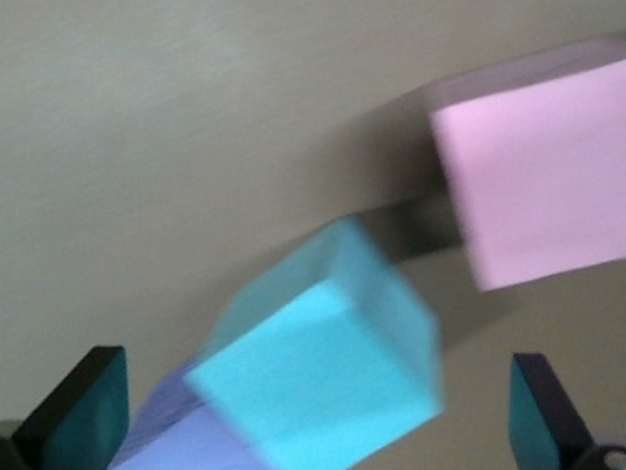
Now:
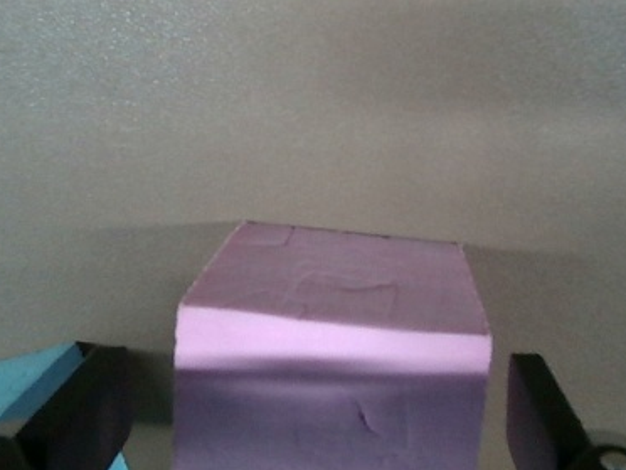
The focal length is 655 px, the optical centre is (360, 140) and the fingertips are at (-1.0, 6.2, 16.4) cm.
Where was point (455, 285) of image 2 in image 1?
[610, 47]
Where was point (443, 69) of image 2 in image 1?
out of view
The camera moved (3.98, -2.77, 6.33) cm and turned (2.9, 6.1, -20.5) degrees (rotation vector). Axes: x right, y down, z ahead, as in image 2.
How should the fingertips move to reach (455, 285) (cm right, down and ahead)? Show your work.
Same point in image 1: (610, 47)
Lens distortion: small
Without the rotation = (610, 47) rotated by (-2.9, -6.1, 20.5) degrees = (544, 160)
Parallax in y = 160 − 285 = -125 px
Pixels from centre = 160 − 140 = 20 px
Depth = (focal length × move down − pixels from centre × move ahead) / parallax = (655 × (-2.77) − 20 × 6.33) / (-125) = (-1814.35 − 126.6) / (-125) = -1940.95 / (-125) = 15.5 cm
Right of the camera = (x − centre x) × depth / focal length = (455 − 360) × 15.5 / 655 = 2.2 cm
Down from the camera = (y − centre y) × depth / focal length = (285 − 140) × 15.5 / 655 = 3.4 cm
Offset = (right, down, depth) − fingertips = (2.2, 3.4, 15.5) − (-1.0, 6.2, 16.4) = (3.2, -2.8, -0.9) cm
Between the fingers? no
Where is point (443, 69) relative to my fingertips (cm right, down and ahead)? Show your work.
Same point in image 1: out of view, so can't triangulate
Depth ≈ 18.0 cm
Right of the camera = (x − centre x) × depth / focal length = (443 − 360) × 18.0 / 655 = 2.3 cm
Down from the camera = (y − centre y) × depth / focal length = (69 − 140) × 18.0 / 655 = -2.0 cm
Offset = (right, down, depth) − fingertips = (2.3, -2.0, 18.0) − (-1.0, 6.2, 16.4) = (3.3, -8.2, 1.6) cm
Between the fingers? no
